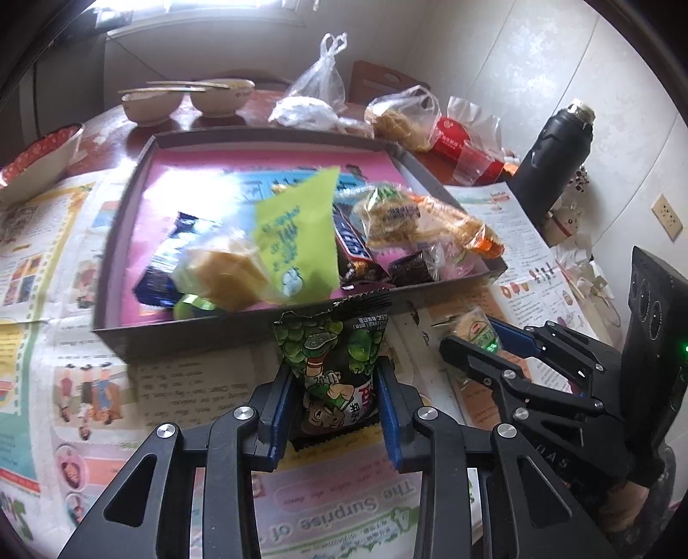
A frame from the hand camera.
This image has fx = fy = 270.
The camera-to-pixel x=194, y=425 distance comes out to 4.3 in.
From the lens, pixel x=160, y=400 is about 4.3 in away.
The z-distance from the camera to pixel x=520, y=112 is 24.9 in.
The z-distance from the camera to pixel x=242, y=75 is 32.0 in.
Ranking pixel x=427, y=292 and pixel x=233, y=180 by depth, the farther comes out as pixel x=233, y=180.
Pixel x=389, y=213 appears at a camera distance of 6.4 in.
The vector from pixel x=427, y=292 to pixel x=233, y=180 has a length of 7.5 in.
